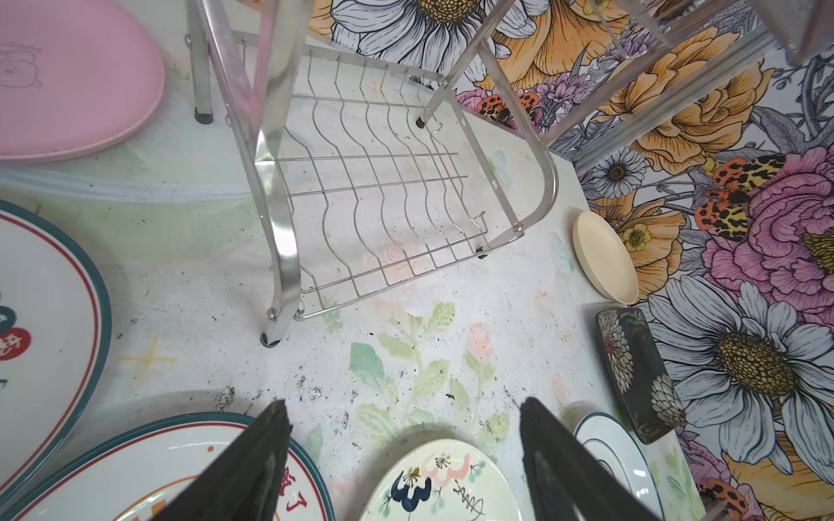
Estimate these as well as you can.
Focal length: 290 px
Prompt: Horizontal direction for moving the plate located at (59, 306) to the dish rack located at (357, 183)? (left/right)
Response: Right

Prompt: Which is it in the photo: is the dish rack located at (357, 183) up or down from the plate located at (59, 306)?
Response: Up

Prompt: Does sliding the dish rack located at (357, 183) across to the plate located at (59, 306) bring it closer to the camera or take it farther from the camera?
Response: Closer

